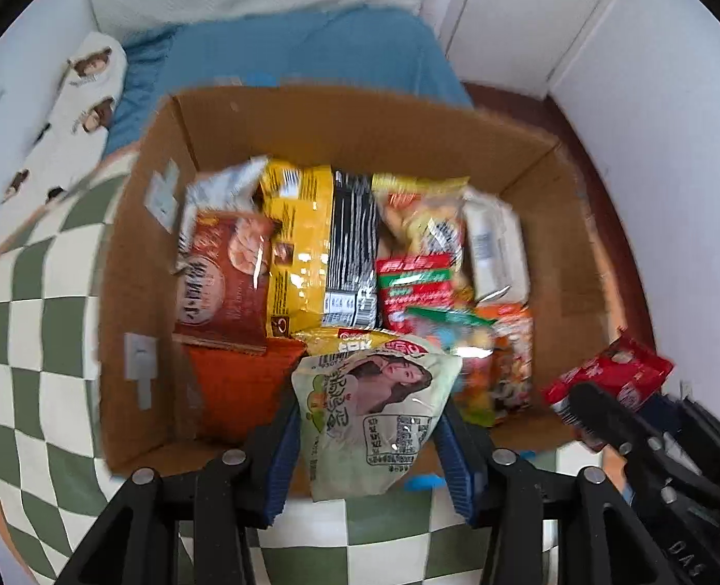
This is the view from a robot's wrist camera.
Query: What is the distance between the camera and the snack packets at (311,251)?
[a] 15cm
[b] 23cm
Result: b
Query: what is distance between the cardboard box at (238,116) and the spot at (416,153)
[a] 8cm
[b] 15cm
[c] 50cm
[d] 27cm
Result: b
Query: What is the depth value of the cardboard box at (238,116)?
[a] 35cm
[b] 20cm
[c] 11cm
[d] 6cm
Result: b
Query: How far from the camera would you say the spot at (237,346) is?
[a] 19cm
[b] 40cm
[c] 9cm
Result: a
Query: From the viewpoint of this shot, is the spot at (416,153) under 12cm away?
[a] Yes
[b] No
Result: b
Query: distance from camera to the spot at (584,394)?
[a] 7cm
[b] 11cm
[c] 17cm
[d] 27cm
Result: b
Query: Give me the range from the camera to the spot at (561,440).
[a] 24cm
[b] 16cm
[c] 36cm
Result: b
